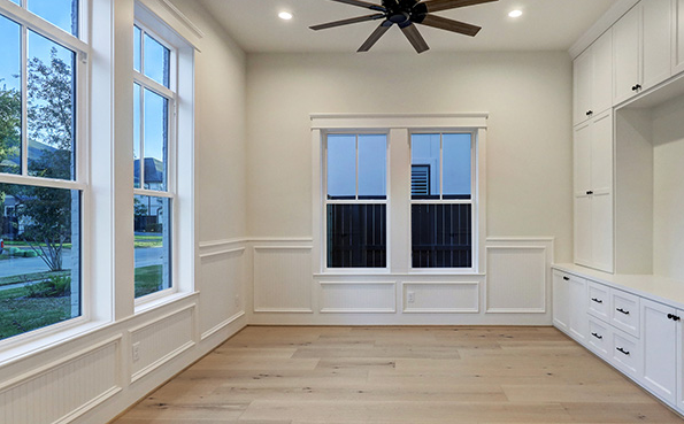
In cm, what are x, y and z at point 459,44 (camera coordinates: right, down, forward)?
(125, -175, 462)

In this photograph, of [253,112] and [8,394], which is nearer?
[8,394]

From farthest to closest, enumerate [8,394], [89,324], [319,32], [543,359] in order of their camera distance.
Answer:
[319,32], [543,359], [89,324], [8,394]

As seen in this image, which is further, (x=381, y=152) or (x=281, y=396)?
(x=381, y=152)

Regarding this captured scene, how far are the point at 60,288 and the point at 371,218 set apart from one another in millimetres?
3144

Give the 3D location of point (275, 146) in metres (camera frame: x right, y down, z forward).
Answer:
(-0.71, -0.72, 5.08)

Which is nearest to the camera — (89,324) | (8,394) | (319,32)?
(8,394)

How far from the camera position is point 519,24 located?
414 centimetres

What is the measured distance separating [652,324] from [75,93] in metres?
3.85

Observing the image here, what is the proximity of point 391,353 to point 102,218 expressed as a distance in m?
2.46

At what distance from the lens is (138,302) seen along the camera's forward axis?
3229 mm

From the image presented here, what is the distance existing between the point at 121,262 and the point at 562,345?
12.2ft

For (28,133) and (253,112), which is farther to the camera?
(253,112)

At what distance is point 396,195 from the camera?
4.93 m

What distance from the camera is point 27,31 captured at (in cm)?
237

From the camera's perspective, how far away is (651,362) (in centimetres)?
266

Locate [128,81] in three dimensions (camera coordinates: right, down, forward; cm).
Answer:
(-131, -81, 297)

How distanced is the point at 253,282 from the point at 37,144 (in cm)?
293

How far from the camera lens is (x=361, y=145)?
200 inches

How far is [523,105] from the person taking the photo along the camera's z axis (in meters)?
4.73

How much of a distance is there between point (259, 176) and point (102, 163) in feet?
7.82

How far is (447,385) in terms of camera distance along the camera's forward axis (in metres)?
3.00

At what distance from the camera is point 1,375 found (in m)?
1.97
